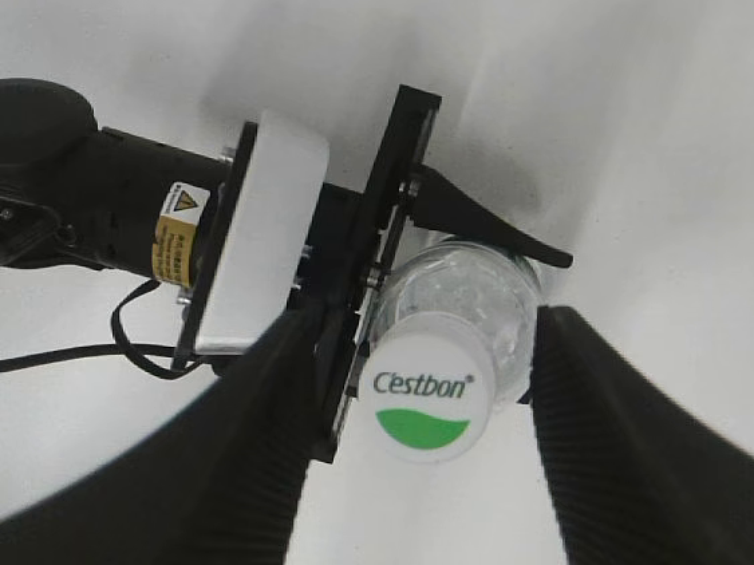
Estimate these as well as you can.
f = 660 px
In this shot, the vertical image direction of the bottle with respect to the green leaf logo is up.
In the camera's frame, moving the bottle at (453, 323) to where the white cap at (426, 378) is takes 1 cm left, 1 cm down and 0 cm back.
